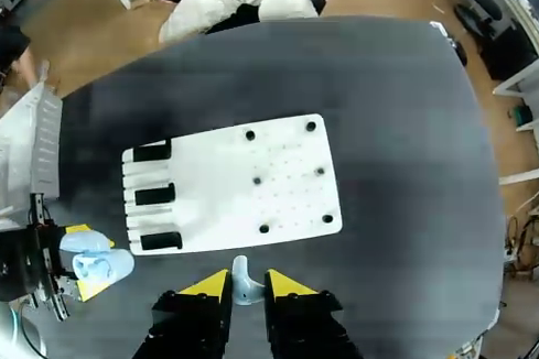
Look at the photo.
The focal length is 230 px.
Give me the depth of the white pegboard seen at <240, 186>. 0.298 m
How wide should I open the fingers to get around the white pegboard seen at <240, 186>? 0.158 m
